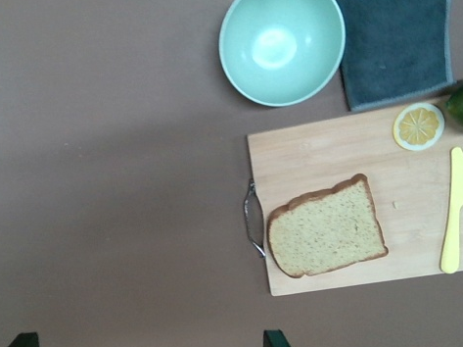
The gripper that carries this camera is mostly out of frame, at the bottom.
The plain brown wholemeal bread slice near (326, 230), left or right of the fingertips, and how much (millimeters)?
212 mm right.
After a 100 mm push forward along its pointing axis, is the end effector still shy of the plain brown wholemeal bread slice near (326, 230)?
Yes.
